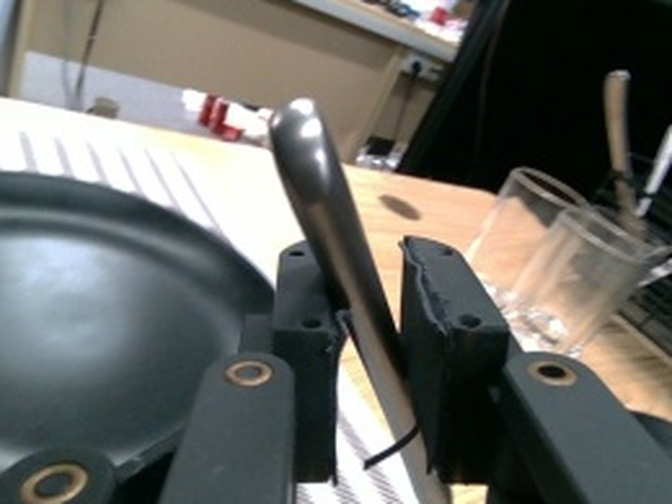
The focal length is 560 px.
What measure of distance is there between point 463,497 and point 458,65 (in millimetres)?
1534

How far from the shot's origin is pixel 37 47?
1406 mm

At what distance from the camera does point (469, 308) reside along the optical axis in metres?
0.08

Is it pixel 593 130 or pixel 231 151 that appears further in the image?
pixel 593 130

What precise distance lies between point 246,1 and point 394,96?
0.69 metres

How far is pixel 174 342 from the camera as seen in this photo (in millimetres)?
269

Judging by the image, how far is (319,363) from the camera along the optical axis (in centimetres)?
8.0

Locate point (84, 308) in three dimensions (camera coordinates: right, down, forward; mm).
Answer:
(-122, 28, 267)

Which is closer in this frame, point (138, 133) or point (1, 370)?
point (1, 370)

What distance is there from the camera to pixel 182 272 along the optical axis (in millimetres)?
311

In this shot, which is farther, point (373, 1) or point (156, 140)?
point (373, 1)

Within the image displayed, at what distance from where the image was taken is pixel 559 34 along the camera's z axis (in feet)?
4.86

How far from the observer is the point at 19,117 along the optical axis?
0.40 metres

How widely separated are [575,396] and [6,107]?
1.494 feet

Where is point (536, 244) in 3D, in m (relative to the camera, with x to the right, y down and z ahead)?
(0.145, -0.006, 0.413)

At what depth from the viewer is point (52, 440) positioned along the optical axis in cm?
20.1

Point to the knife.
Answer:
(326, 200)

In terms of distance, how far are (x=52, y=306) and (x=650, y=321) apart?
48.5 centimetres
